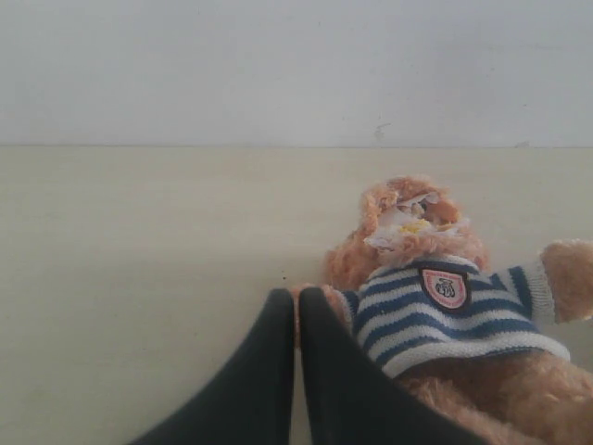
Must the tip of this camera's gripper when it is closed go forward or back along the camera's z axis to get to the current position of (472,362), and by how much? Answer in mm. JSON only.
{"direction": "forward", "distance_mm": 135}

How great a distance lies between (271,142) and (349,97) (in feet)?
0.438

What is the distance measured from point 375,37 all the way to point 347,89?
3.03 inches

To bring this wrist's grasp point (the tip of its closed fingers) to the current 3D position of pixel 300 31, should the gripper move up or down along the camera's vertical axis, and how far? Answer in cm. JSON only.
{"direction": "up", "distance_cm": 25.5}

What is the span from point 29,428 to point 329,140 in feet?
1.678

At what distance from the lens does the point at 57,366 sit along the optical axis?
341 mm

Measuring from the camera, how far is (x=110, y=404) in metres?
0.315

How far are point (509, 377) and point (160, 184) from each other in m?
0.454

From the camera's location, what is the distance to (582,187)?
0.600 metres

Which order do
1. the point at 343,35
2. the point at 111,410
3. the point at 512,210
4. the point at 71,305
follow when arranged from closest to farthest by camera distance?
the point at 111,410, the point at 71,305, the point at 512,210, the point at 343,35

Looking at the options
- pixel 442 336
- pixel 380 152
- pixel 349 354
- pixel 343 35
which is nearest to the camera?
pixel 349 354

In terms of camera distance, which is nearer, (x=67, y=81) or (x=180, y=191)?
(x=180, y=191)

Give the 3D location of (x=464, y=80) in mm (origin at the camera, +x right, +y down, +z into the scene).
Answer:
(239, -170, 645)

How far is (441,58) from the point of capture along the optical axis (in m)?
0.628

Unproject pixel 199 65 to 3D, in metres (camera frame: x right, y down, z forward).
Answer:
(-0.129, -0.185, 0.622)

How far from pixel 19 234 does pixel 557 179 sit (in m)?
0.659

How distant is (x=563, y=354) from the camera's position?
0.896 feet

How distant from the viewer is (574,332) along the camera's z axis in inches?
15.00

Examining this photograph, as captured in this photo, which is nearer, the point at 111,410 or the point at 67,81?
the point at 111,410

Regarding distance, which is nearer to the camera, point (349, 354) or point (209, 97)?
point (349, 354)

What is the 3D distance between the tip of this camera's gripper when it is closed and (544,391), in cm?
16.7

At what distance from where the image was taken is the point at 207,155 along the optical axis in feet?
2.171

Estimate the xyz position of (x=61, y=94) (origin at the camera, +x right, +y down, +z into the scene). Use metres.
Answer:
(-0.322, -0.149, 0.638)

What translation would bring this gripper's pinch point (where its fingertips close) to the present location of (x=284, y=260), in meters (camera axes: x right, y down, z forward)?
(-0.011, 0.027, 0.334)

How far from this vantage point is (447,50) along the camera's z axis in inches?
24.47

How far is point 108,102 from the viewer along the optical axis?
64.7 cm

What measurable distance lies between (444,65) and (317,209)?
0.929 ft
